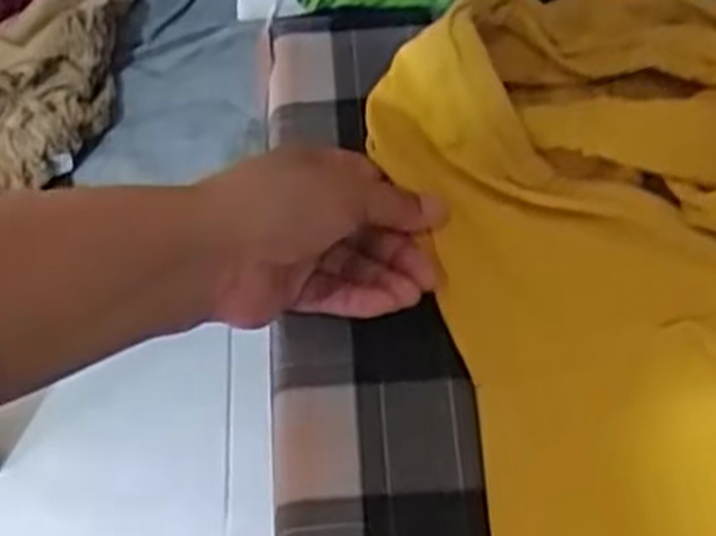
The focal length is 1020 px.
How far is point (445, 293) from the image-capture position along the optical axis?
45.6 cm

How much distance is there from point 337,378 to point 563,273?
11.0cm

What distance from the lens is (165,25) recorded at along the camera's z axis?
106.7cm

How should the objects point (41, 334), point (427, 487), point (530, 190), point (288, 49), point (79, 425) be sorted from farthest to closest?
point (79, 425)
point (288, 49)
point (530, 190)
point (427, 487)
point (41, 334)

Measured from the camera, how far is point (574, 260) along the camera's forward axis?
1.493 ft

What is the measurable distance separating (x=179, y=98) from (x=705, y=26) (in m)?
0.652

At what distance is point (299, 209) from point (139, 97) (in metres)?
0.669

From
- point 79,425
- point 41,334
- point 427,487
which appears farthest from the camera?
point 79,425

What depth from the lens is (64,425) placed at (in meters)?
1.422

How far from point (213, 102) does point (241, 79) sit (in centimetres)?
3.7

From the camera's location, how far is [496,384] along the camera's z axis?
441mm

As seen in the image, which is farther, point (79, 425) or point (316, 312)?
point (79, 425)

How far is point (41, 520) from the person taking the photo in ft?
4.756

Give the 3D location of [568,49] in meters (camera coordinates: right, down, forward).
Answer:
(0.106, -0.110, 0.506)

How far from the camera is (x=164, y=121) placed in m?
1.041

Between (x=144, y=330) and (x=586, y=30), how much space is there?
0.266m

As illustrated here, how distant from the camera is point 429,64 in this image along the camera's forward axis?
477mm

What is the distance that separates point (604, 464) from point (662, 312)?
0.238 ft

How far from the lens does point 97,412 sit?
4.643 feet

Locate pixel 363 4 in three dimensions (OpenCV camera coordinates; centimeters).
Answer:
(0.3, -14.2, 53.7)

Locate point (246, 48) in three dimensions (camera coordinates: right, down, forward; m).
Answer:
(-0.113, -0.222, 1.017)

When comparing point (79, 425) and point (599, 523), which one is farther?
point (79, 425)

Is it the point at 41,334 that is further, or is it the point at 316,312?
the point at 316,312
